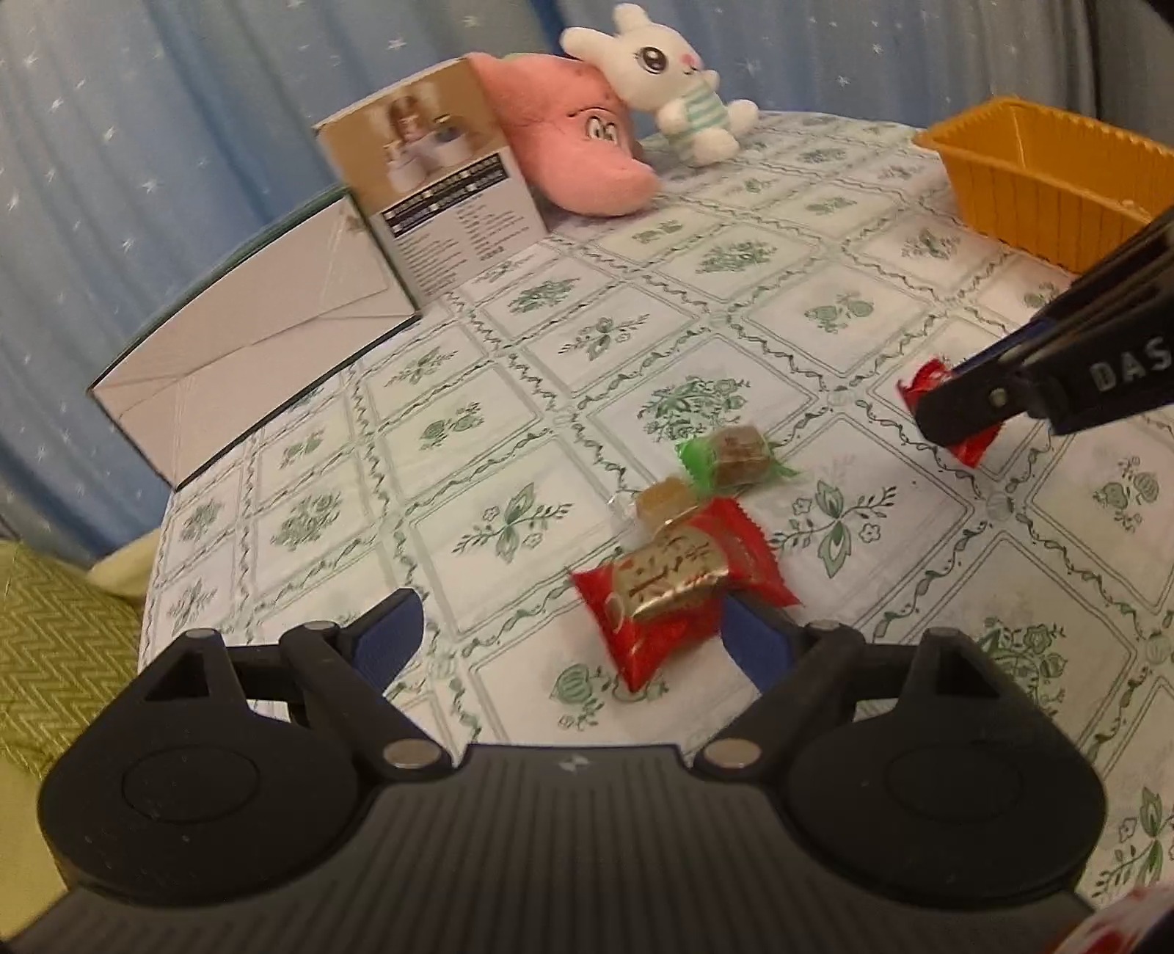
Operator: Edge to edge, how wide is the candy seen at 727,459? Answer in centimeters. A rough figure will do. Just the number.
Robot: 3
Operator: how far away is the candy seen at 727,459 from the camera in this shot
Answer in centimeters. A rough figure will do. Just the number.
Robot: 20
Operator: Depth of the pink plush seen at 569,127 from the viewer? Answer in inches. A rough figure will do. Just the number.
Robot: 17
